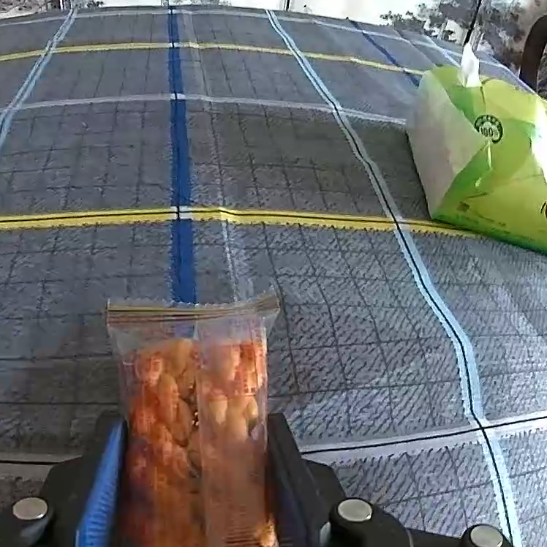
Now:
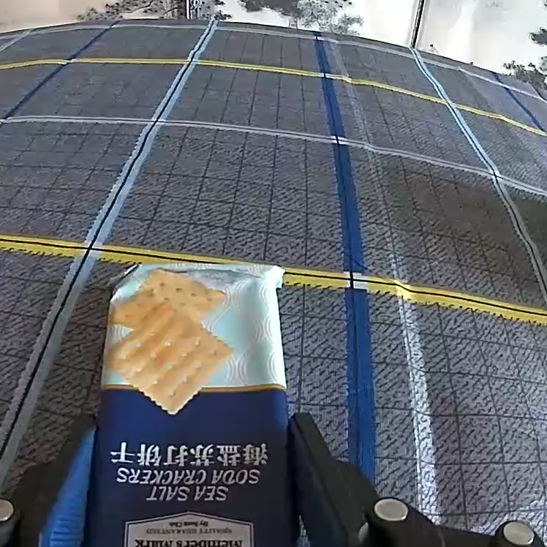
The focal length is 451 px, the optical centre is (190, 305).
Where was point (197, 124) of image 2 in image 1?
[47, 104]
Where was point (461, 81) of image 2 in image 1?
[315, 32]
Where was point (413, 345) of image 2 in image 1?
[237, 258]
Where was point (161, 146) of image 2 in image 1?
[15, 129]
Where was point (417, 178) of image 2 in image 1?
[251, 121]
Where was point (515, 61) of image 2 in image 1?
[391, 11]
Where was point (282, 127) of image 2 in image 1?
[124, 94]
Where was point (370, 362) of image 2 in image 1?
[193, 274]
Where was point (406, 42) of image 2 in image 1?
[276, 6]
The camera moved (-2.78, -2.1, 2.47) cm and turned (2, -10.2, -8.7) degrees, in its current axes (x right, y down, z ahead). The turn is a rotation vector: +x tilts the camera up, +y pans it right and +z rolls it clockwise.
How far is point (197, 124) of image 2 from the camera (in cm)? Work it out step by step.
In image 1: (47, 104)
Lens distortion: too large to triangulate
Estimated depth: about 24.3 cm
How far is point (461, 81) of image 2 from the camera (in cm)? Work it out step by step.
In image 1: (315, 32)
Lens distortion: too large to triangulate
Estimated depth: about 32.8 cm
